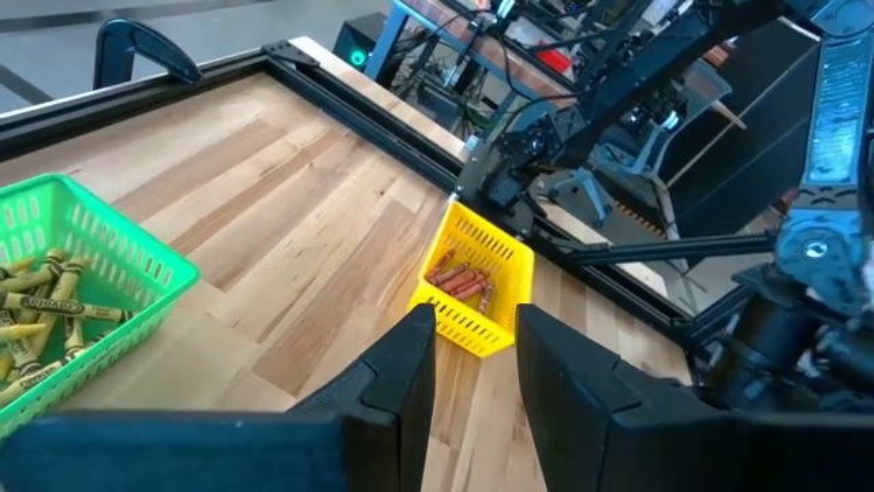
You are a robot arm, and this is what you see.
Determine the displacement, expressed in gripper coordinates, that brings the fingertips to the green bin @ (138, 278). left 208 mm / down 60 mm / forward 166 mm
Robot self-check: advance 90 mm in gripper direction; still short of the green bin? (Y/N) Y
